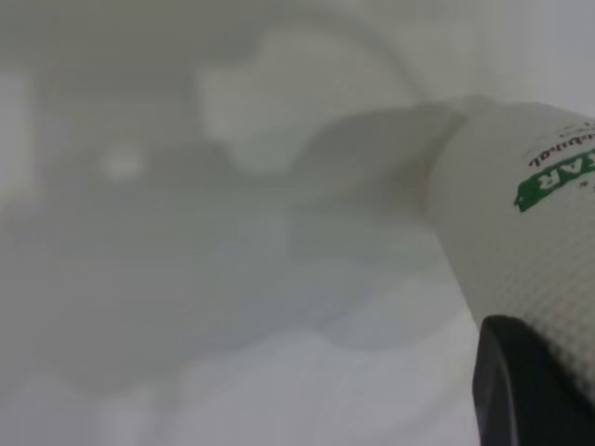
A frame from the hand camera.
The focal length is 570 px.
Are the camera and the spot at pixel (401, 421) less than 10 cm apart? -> no
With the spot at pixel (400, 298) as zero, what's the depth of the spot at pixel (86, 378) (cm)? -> -3.6 cm
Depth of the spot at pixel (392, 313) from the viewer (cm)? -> 23.5 cm
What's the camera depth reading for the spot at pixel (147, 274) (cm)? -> 19.8 cm
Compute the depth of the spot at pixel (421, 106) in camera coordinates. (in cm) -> 21.8 cm
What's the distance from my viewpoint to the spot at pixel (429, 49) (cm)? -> 21.4 cm
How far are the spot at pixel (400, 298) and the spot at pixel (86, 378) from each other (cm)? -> 12.2 cm
